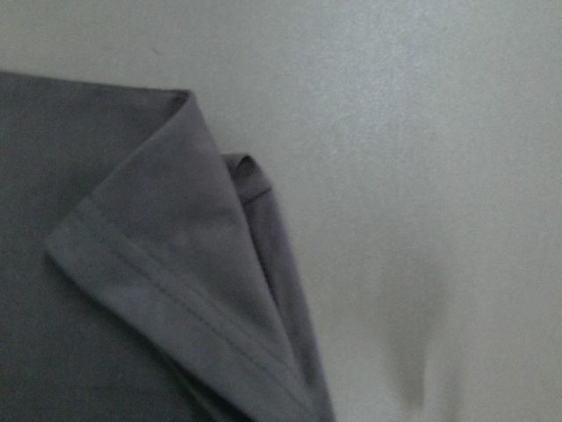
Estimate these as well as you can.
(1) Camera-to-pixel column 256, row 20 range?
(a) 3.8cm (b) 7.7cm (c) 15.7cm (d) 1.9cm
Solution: (c) 15.7cm
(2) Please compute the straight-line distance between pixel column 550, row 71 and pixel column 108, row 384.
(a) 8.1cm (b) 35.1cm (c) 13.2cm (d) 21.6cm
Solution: (d) 21.6cm
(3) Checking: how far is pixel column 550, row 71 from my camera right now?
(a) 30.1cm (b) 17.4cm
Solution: (b) 17.4cm
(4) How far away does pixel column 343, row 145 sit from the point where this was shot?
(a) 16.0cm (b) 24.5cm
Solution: (a) 16.0cm
